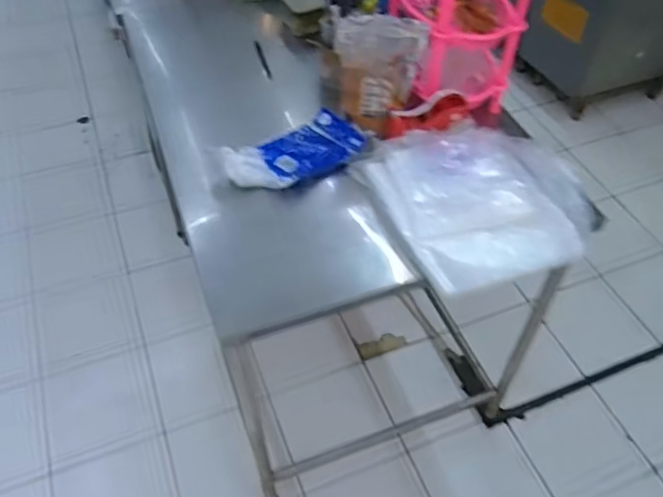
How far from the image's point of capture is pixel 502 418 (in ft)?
5.540

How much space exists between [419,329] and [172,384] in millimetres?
762

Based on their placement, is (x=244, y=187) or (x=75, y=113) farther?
(x=75, y=113)

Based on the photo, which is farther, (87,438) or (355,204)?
(87,438)

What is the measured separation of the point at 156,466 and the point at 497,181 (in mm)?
1174

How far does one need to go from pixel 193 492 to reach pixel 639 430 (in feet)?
4.110

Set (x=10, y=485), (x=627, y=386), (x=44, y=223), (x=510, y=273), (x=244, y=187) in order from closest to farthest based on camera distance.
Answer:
(x=510, y=273) < (x=244, y=187) < (x=10, y=485) < (x=627, y=386) < (x=44, y=223)

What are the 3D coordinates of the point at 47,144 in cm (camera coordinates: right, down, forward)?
(-111.2, -40.8, 234.0)

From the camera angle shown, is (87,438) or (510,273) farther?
(87,438)

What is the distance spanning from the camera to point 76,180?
2.278 m

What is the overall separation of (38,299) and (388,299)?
1192 millimetres

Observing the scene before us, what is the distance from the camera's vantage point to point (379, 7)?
1.227 m

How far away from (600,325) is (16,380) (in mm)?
1889

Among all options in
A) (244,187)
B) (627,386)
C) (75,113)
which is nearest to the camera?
(244,187)

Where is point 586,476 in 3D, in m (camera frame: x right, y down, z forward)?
(0.686, 0.614, 1.590)

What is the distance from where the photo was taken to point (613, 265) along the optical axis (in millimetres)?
2073

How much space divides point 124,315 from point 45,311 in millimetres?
269

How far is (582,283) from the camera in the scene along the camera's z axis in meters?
2.068

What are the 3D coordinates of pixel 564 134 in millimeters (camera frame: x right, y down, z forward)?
(939, -461, 2357)

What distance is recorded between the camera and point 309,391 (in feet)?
5.796

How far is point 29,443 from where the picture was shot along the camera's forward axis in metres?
1.686

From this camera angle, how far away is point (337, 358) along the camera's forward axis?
1.842 meters

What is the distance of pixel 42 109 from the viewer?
98.45 inches
